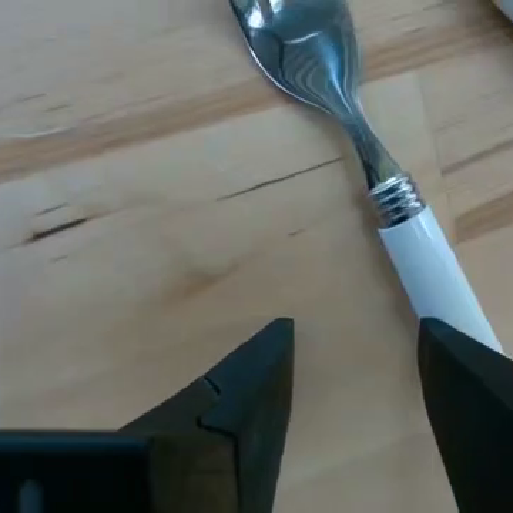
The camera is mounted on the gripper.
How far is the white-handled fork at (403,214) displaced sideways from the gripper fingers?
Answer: It's 8 millimetres right.
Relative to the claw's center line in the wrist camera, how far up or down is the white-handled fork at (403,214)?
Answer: About 30 millimetres up.
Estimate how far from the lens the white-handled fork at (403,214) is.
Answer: Looks like 101 millimetres.
